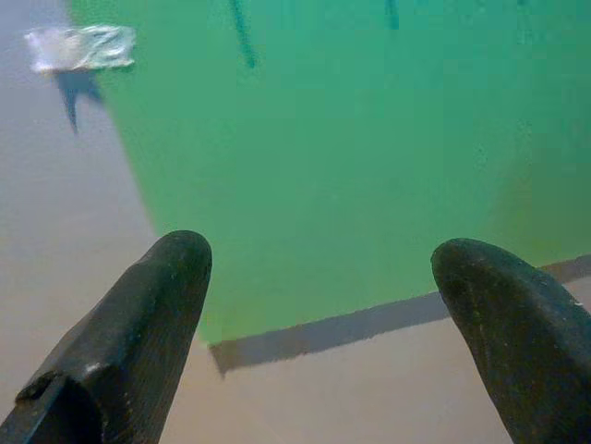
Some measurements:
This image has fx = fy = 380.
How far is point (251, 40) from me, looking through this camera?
about 24.5cm
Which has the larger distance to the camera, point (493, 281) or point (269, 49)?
point (269, 49)
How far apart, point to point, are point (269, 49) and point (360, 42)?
about 6.3cm
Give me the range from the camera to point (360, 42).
about 25.7cm
